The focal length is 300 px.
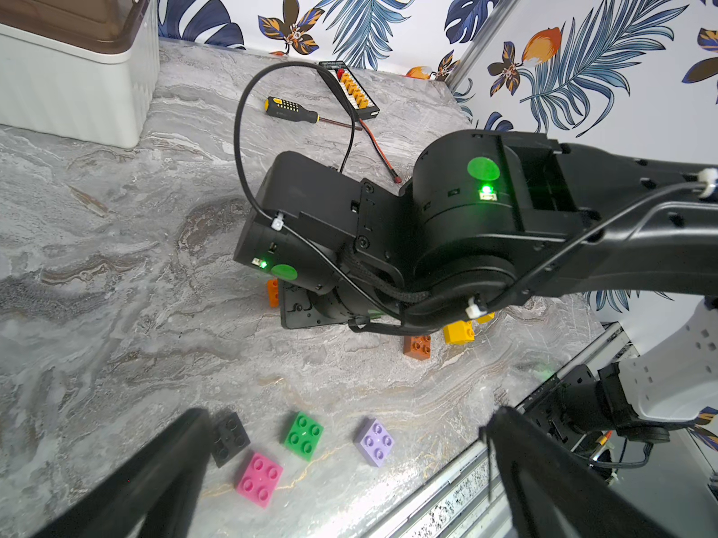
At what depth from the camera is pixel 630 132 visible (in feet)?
2.044

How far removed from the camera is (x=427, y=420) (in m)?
0.401

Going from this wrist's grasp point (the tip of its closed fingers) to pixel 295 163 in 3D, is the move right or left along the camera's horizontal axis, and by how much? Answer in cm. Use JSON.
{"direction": "left", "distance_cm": 3.4}

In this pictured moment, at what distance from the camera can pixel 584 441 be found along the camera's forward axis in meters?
0.479

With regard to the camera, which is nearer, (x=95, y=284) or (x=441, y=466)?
(x=95, y=284)

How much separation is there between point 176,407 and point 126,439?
41mm

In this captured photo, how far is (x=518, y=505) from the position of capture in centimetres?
8.8

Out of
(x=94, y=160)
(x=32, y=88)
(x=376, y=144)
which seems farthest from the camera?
(x=376, y=144)

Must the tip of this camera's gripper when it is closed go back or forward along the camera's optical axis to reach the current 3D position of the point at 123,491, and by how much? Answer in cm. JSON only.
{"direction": "back", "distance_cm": 3.5}

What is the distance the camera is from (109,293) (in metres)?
0.306

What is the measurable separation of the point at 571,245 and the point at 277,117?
0.499 metres

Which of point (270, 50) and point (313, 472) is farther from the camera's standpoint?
point (270, 50)

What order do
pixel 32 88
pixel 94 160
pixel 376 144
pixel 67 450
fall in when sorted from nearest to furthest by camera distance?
1. pixel 67 450
2. pixel 32 88
3. pixel 94 160
4. pixel 376 144

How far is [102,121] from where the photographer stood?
1.082 feet

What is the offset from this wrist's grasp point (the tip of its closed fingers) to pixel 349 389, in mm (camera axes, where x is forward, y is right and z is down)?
(277, -10, 91)

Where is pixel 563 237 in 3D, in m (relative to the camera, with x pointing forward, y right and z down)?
(0.141, 0.095, -0.014)

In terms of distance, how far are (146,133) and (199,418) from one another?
1.448 ft

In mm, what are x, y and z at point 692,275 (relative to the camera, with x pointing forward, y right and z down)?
(161, 174, 3)

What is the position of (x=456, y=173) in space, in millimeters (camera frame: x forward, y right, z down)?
(157, 51, -47)

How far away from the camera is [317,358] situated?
1.223ft

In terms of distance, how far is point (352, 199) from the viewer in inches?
6.64

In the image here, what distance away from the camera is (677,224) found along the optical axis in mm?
146

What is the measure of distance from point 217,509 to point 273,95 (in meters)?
0.557

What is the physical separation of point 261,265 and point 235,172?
30.7 cm

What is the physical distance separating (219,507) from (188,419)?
0.268 meters

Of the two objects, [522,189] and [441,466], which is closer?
[522,189]

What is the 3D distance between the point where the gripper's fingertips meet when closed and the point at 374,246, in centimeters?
8.8
